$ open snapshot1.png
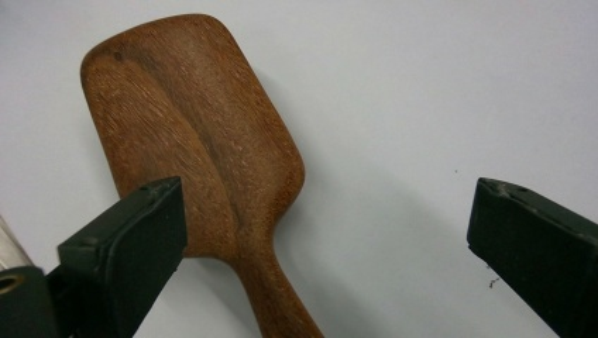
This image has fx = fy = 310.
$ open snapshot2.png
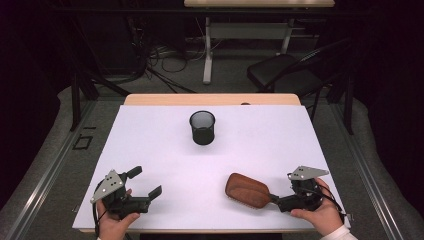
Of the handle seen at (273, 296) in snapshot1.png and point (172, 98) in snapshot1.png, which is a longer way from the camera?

Point (172, 98) in snapshot1.png

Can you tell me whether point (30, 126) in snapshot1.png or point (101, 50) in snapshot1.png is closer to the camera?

Point (101, 50) in snapshot1.png

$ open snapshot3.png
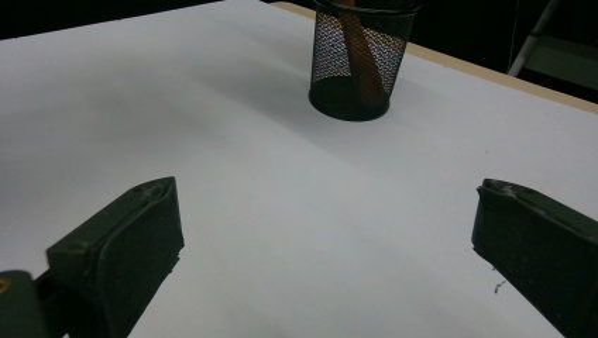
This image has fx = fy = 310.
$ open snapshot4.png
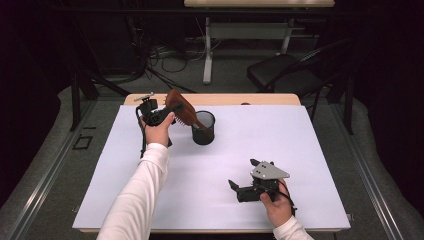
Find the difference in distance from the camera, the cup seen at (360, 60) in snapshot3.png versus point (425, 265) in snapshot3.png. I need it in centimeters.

7.1 cm

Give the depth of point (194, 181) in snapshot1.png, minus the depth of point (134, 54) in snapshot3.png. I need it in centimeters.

-23.7 cm

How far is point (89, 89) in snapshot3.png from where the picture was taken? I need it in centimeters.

30.6 cm

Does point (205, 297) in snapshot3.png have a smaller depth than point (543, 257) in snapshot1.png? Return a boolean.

False

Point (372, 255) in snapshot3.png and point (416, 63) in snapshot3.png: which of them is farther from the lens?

Point (416, 63) in snapshot3.png

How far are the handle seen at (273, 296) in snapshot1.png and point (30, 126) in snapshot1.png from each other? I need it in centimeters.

19.6 cm

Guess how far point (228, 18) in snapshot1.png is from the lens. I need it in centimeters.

24.4 cm

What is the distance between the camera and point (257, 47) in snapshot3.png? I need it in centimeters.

40.5 cm

